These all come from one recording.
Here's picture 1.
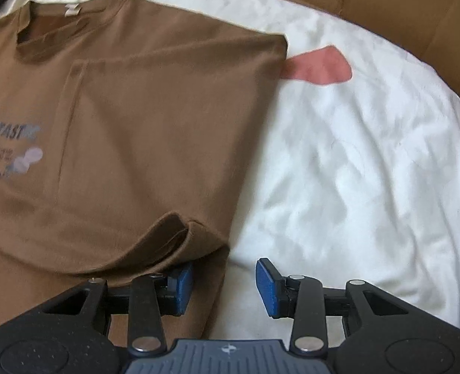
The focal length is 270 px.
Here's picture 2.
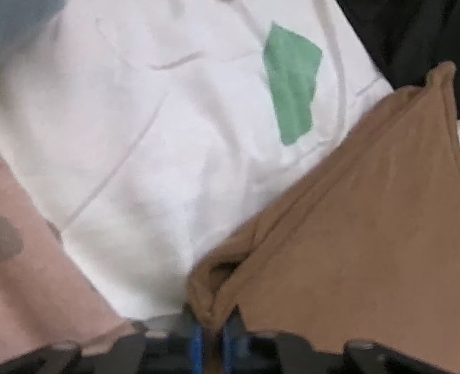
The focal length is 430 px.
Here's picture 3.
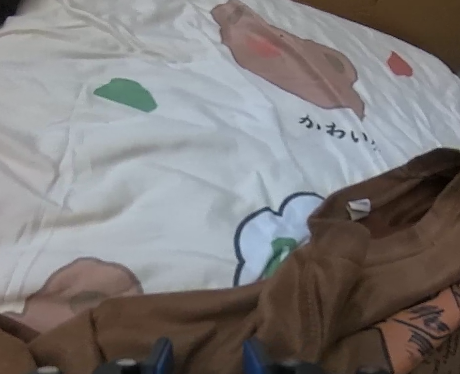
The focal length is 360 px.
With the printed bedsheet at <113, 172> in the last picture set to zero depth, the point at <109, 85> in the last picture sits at 4.3 centimetres.
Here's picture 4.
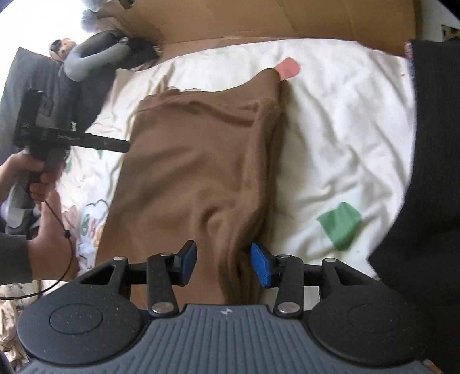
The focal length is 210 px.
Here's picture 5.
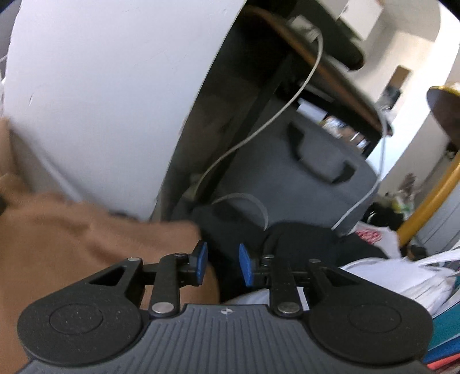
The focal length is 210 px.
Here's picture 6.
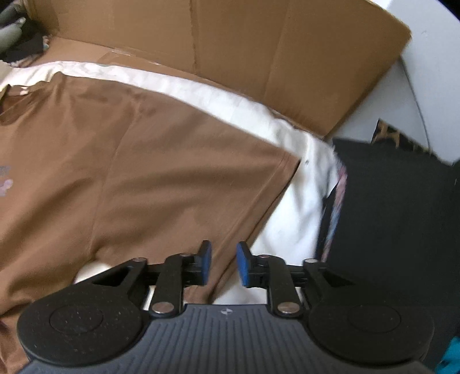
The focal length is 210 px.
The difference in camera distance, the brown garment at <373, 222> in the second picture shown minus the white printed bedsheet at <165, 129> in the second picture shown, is 6.3 centimetres.
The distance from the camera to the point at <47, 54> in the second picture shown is 14.1 centimetres.
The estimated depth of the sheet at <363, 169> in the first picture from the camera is 19.2 centimetres.
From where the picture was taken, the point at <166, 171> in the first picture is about 18.4 centimetres away.
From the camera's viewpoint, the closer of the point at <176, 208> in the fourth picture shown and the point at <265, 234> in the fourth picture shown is the point at <265, 234> in the fourth picture shown.
